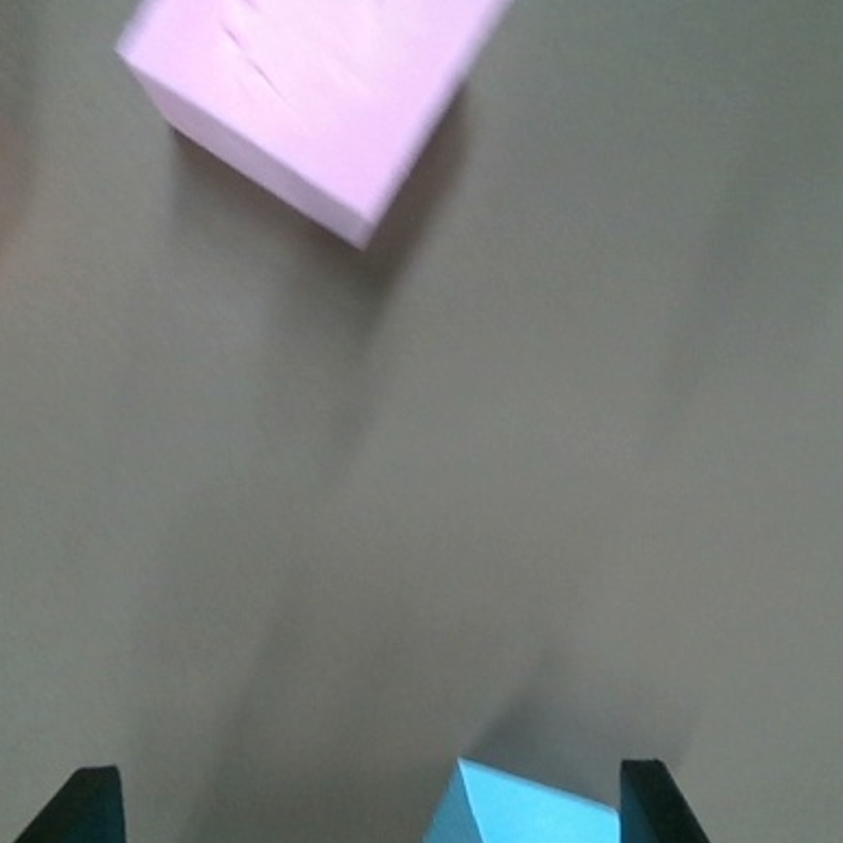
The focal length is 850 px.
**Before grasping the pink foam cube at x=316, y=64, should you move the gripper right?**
no

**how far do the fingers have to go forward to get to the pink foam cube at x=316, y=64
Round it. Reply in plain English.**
Along the gripper's pointing direction, the pink foam cube at x=316, y=64 lies ahead of the fingertips by 4 cm.

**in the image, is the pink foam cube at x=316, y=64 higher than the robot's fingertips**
Yes.

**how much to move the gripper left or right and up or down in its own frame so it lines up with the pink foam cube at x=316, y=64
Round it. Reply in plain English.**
To line the gripper up with the pink foam cube at x=316, y=64 in its own frame, it should move 1 cm left and 15 cm up.

